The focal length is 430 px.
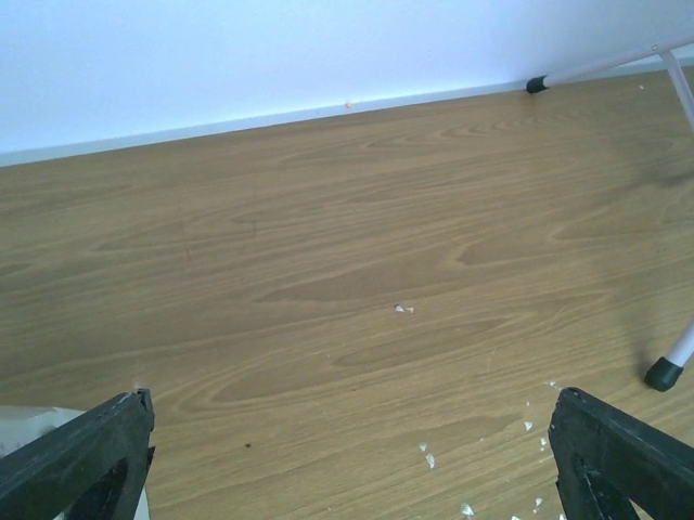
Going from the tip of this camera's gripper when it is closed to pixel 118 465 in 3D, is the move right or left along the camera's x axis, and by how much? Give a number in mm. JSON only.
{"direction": "left", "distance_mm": 45}

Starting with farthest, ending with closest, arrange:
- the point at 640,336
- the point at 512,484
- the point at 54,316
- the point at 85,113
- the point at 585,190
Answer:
the point at 585,190, the point at 85,113, the point at 640,336, the point at 54,316, the point at 512,484

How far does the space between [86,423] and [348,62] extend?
48.9 centimetres

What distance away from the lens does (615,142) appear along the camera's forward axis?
521mm

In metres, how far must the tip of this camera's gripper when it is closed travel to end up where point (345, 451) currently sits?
0.238

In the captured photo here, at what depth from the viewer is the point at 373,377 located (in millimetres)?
341

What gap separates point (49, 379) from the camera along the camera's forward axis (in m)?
0.320

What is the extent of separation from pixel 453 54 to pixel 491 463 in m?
0.458

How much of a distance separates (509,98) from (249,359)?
46.3cm

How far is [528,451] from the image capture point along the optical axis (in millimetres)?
320

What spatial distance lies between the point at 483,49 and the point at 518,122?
10.4 cm

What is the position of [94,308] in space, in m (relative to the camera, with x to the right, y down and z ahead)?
(-0.209, 0.037, 0.353)

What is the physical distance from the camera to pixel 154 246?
38.9 centimetres

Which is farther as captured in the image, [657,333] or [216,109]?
[216,109]

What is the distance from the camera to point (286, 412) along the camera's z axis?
12.66 inches

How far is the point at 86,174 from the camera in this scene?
0.427 meters

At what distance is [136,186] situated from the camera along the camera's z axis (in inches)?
16.73

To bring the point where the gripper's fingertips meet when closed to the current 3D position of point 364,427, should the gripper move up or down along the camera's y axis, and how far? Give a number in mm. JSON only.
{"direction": "down", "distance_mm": 89}

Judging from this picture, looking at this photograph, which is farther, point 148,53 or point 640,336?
point 148,53

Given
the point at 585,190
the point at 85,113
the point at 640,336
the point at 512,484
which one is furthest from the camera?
the point at 585,190

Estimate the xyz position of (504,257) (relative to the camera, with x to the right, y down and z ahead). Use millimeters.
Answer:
(155, -7, 414)

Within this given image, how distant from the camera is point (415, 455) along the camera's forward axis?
1.025 ft

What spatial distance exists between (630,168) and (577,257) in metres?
0.169

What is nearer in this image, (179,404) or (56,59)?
(179,404)

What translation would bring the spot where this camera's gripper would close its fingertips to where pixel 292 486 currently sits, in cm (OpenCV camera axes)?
(-3.8, 12.1, 20.0)

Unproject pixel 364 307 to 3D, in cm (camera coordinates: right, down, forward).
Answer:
(1.7, 3.7, 37.4)

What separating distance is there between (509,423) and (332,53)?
16.17 inches
